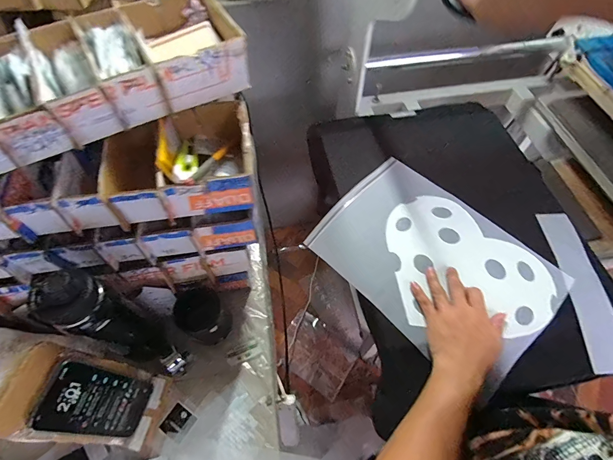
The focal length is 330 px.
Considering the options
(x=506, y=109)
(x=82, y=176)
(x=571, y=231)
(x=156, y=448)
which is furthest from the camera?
(x=506, y=109)

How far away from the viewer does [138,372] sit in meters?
0.528

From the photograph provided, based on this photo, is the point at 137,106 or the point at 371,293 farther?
the point at 371,293

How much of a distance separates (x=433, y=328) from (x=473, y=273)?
0.457ft

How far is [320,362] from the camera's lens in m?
1.387

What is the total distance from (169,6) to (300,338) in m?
1.242

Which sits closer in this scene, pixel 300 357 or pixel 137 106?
pixel 137 106

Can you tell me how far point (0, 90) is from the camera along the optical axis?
409 millimetres

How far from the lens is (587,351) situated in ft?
1.687

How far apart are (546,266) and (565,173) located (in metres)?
0.388

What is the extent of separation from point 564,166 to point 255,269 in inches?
31.51

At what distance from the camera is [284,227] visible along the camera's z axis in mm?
1687

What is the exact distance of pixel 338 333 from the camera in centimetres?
145.2

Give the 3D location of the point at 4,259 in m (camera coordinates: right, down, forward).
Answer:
(-0.435, 0.043, 0.474)

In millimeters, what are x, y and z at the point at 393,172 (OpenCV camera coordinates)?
(179, -118, 672)

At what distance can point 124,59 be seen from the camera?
0.437 m

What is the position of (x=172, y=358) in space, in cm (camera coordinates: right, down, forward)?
(-24.3, 23.4, 59.6)

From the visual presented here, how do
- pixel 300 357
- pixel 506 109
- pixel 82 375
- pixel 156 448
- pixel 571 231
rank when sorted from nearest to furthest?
pixel 82 375, pixel 156 448, pixel 571 231, pixel 506 109, pixel 300 357

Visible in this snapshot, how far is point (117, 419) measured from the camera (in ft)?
1.601

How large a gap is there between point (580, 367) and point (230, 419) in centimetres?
57.2

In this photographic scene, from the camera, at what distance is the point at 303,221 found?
1703 mm

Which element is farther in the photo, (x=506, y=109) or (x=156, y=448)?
(x=506, y=109)

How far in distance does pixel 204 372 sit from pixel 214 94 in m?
0.484
